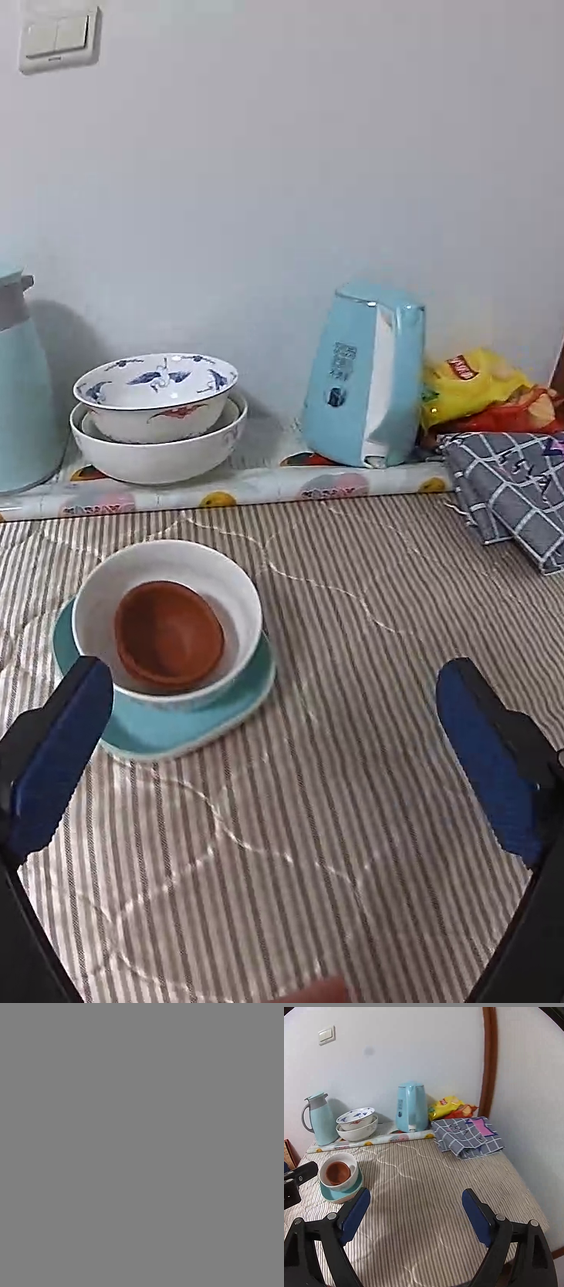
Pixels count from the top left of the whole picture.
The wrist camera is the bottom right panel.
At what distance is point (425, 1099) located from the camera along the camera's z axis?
53.4 centimetres

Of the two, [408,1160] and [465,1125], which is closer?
[408,1160]

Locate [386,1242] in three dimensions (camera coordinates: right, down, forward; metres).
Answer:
(-0.081, 0.211, 0.229)

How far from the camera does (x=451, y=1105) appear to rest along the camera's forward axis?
585 millimetres

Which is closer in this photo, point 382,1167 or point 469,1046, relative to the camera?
point 382,1167

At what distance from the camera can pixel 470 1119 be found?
0.526m

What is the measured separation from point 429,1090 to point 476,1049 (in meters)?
0.367

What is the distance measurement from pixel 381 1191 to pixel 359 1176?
74 millimetres

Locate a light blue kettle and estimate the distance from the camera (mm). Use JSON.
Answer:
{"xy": [411, 1108], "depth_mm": 448}

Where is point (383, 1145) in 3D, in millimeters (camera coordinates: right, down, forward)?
(-160, -5, 504)

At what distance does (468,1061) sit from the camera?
0.566 metres

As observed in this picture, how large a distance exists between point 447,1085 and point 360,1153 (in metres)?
0.529

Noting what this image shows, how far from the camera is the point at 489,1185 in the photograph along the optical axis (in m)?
0.360

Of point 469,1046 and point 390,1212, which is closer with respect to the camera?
point 390,1212

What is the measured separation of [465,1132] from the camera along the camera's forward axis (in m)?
0.507

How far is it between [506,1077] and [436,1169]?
1.868 feet

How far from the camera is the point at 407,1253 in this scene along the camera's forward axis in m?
0.213

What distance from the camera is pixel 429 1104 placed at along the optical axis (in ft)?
2.200
